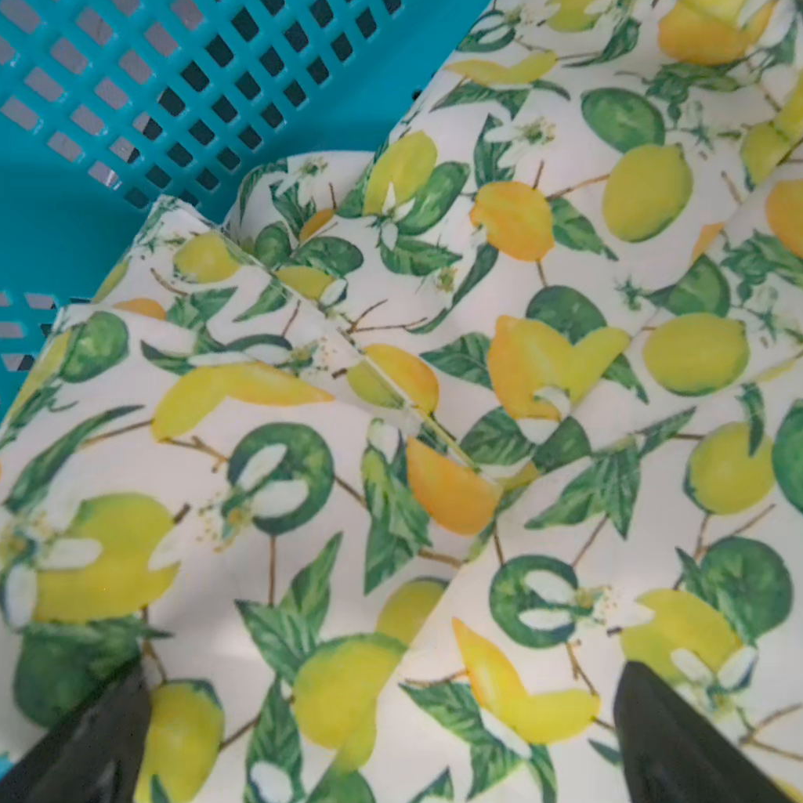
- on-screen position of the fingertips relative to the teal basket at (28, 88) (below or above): Below
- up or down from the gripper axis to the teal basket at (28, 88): Up
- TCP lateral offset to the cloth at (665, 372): Right by 0.069 m
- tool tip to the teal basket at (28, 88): 0.174 m
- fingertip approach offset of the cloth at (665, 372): 0.052 m
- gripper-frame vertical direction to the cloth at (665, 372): Up
